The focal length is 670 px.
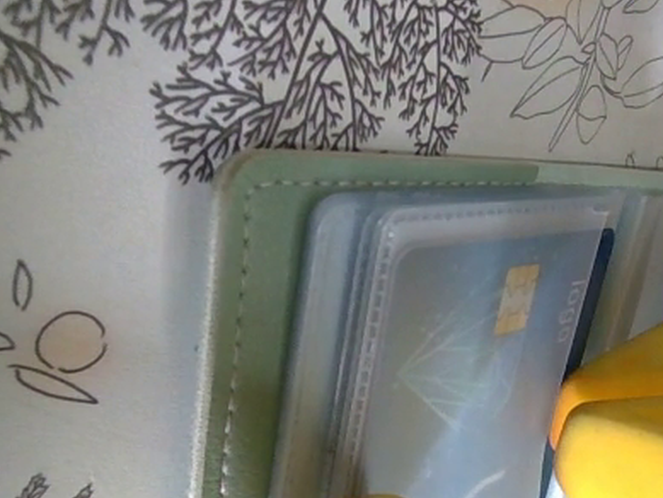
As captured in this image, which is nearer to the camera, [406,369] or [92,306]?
[92,306]

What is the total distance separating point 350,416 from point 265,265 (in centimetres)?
2.5

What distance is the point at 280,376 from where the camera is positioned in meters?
0.086

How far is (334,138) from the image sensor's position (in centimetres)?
8.5

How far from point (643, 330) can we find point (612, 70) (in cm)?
5.8

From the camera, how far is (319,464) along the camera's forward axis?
9.0 centimetres

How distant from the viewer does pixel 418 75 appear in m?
0.090

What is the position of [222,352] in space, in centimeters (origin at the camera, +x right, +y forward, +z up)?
(-1.3, 8.1, -1.3)

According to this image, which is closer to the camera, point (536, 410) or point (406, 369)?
point (406, 369)

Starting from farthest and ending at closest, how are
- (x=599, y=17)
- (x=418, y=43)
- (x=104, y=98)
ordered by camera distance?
(x=599, y=17), (x=418, y=43), (x=104, y=98)

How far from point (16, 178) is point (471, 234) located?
58mm

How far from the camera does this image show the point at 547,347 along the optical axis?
0.375 ft

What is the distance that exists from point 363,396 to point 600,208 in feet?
0.183

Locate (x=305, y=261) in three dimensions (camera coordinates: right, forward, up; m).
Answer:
(-0.003, 0.081, -0.002)

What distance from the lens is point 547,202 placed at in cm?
10.3

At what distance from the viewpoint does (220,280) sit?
7.8 centimetres

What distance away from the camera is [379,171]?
8.8cm

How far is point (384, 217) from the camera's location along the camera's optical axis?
83mm

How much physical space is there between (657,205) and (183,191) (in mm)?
96

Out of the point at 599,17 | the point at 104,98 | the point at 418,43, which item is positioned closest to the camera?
the point at 104,98

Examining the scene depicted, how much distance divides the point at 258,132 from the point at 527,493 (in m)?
0.091

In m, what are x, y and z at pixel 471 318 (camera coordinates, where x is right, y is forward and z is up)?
(0.021, 0.098, -0.010)

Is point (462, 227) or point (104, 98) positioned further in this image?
point (462, 227)
